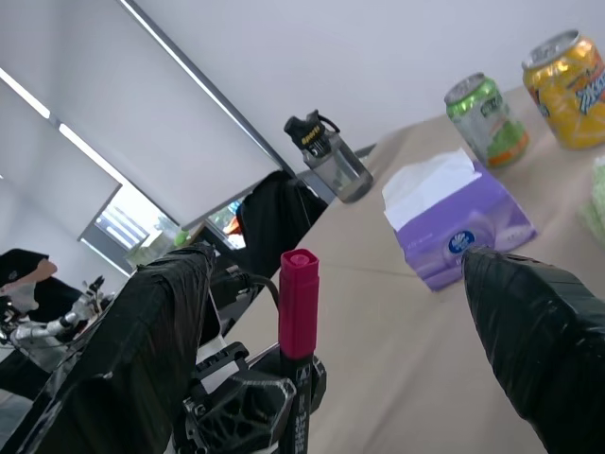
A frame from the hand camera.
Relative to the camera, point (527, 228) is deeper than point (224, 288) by 111 millimeters.
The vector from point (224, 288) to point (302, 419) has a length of 82 millimeters.
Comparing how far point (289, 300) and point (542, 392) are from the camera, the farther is point (289, 300).
